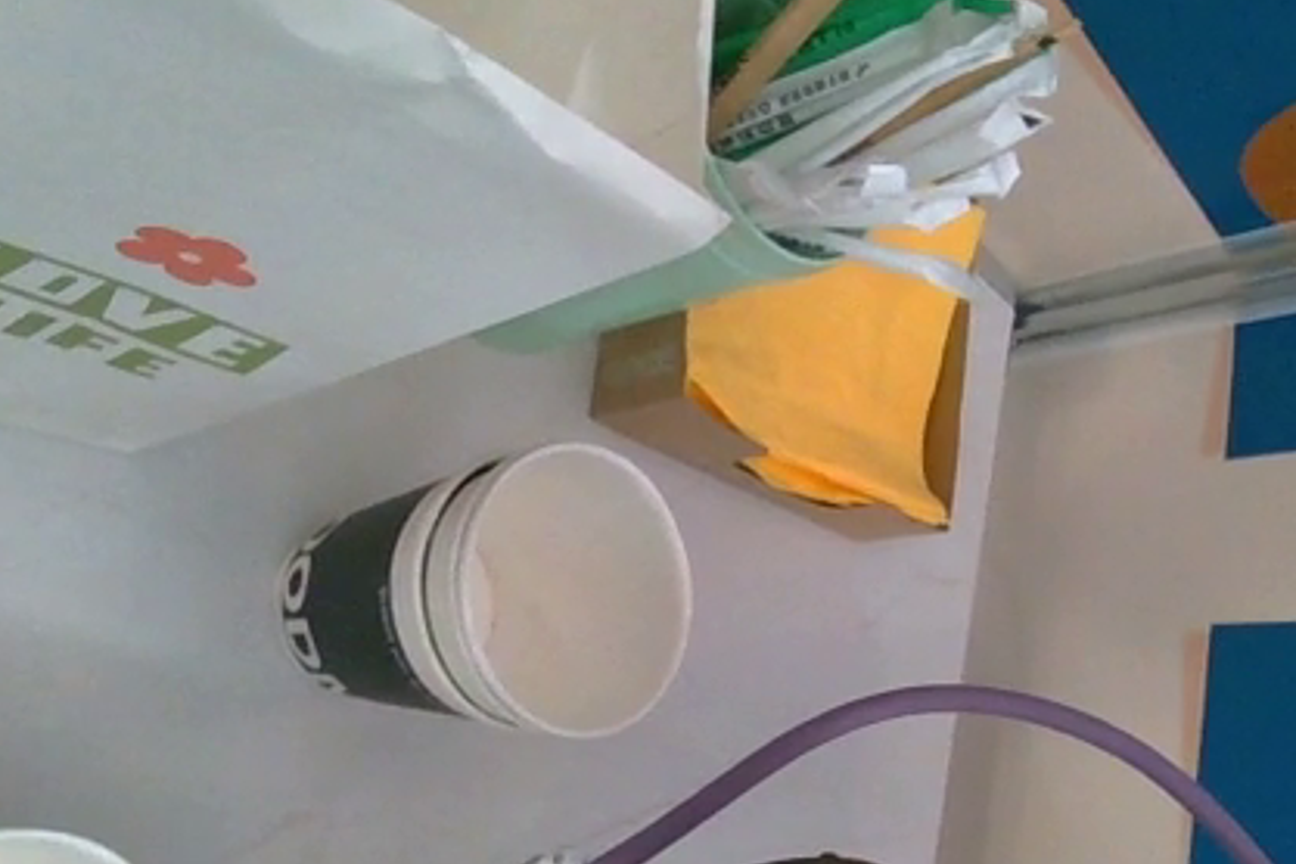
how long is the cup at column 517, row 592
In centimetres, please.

13.2 cm

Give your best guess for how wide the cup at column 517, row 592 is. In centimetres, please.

7.6 cm

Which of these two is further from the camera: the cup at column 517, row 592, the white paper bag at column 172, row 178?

the cup

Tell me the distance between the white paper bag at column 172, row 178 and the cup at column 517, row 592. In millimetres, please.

159 mm

